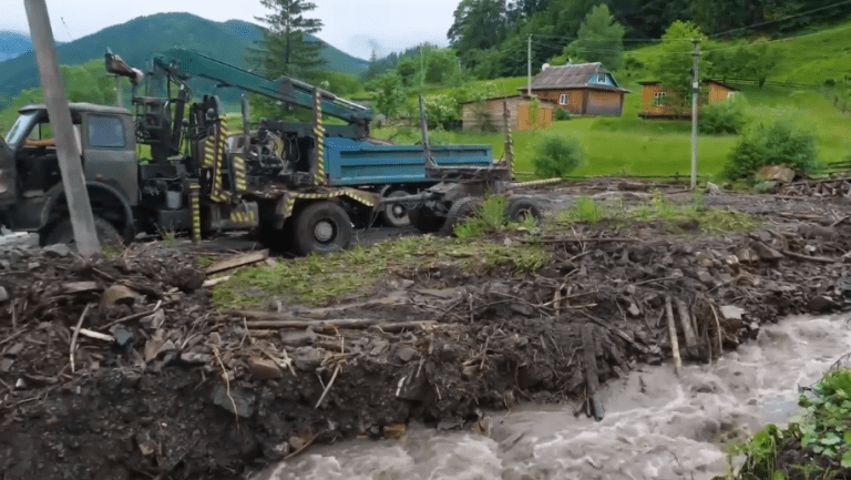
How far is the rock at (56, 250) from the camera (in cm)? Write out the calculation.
Edge pixels: (42, 250), (70, 250)
Physical size ≈ 29.7 cm
Size in pixels = 70 − 42 = 28 px
Focal length ≈ 760 px
Distance = focal length × physical size ÷ size in pixels = 760 × 29.7 ÷ 28 = 806.1 cm
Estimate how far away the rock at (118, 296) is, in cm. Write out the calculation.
Edge pixels: (101, 301), (138, 293)
Physical size ≈ 37.4 cm
Size in pixels = √((138 − 101)² + (301 − 293)²) = 38 px
Distance = focal length × physical size ÷ size in pixels = 760 × 37.4 ÷ 38 = 748.0 cm
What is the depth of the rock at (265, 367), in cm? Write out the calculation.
Edge pixels: (249, 370), (282, 370)
Physical size ≈ 29.7 cm
Size in pixels = 282 − 249 = 33 px
Distance = focal length × physical size ÷ size in pixels = 760 × 29.7 ÷ 33 = 684.0 cm
